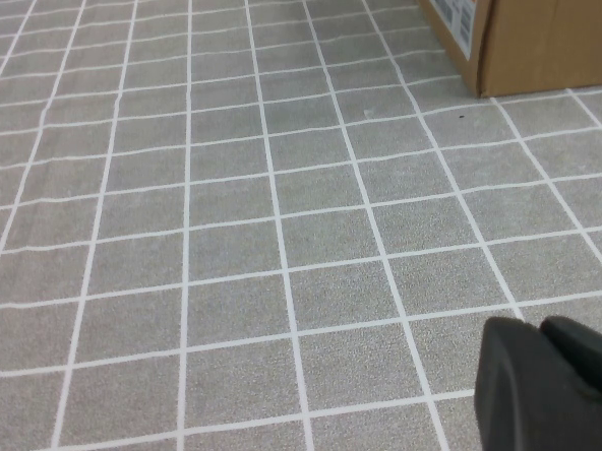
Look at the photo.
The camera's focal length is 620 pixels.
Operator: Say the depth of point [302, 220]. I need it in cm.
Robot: Relative to the camera, point [302, 220] sits at a depth of 32.5cm.
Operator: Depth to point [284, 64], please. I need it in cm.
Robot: Measured from the camera, point [284, 64] is 45.2cm away.
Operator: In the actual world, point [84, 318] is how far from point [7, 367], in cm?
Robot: In the real scene, point [84, 318] and point [7, 367] are separated by 3.7cm, point to point.
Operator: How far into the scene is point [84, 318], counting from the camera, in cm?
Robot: Seen from the camera, point [84, 318] lies at a depth of 28.5cm.
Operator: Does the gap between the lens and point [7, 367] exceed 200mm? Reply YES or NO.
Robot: YES
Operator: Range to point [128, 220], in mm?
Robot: Along the camera's viewing axis, point [128, 220] is 335mm out.
